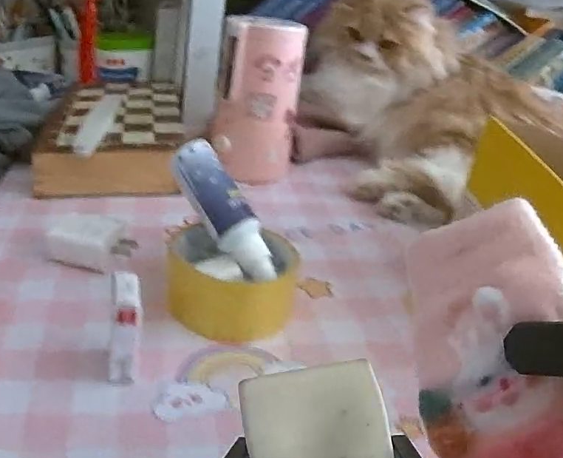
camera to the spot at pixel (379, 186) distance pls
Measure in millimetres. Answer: About 540 mm.
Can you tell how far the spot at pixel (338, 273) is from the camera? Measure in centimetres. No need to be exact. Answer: Its depth is about 43 cm.
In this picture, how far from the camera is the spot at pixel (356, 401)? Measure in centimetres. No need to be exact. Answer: Roughly 13 cm from the viewpoint.
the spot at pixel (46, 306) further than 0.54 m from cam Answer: No.
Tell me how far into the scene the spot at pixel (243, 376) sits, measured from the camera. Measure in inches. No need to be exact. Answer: 12 in from the camera.
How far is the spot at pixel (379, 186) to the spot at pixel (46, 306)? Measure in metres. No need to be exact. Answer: Approximately 0.33 m.
